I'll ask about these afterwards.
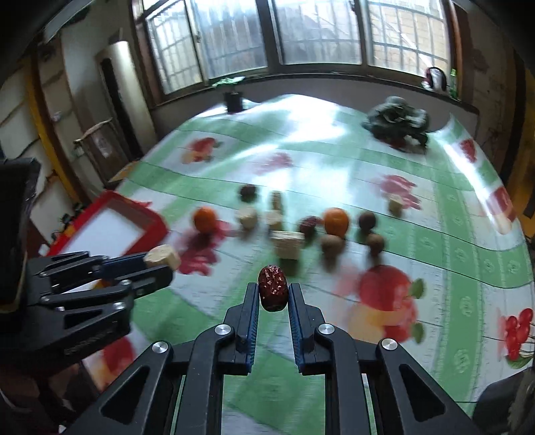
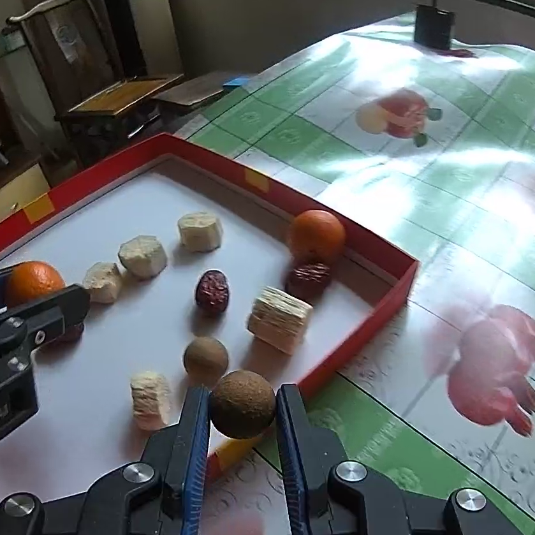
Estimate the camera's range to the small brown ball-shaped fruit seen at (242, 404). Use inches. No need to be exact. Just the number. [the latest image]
4
